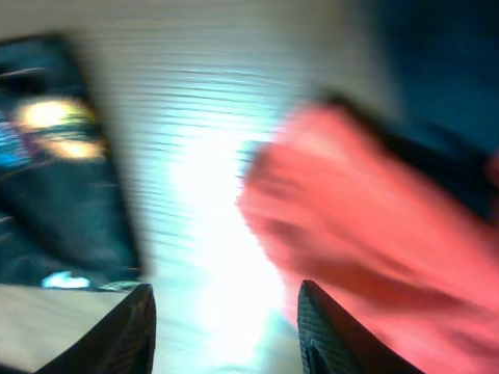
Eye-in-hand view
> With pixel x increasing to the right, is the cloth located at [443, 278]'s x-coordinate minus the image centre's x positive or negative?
positive
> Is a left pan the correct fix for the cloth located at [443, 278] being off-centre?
no
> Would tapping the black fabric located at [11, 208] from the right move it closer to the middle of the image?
no
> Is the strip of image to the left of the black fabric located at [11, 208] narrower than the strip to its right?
yes
